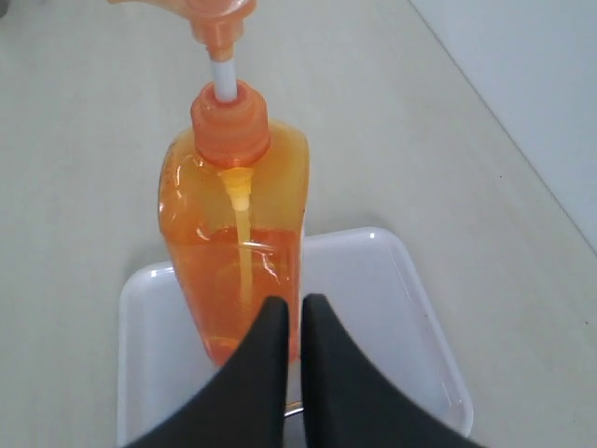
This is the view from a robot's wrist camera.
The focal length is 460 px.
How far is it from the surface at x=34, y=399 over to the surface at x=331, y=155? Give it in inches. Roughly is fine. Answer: 14 inches.
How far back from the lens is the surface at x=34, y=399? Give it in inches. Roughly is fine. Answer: 14 inches.
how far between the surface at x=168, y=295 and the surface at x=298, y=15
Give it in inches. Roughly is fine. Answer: 19 inches.
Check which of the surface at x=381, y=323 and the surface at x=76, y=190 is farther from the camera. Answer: The surface at x=76, y=190.
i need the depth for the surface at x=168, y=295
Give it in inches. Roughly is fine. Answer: 16 inches.
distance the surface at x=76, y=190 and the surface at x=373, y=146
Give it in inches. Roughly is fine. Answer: 13 inches.
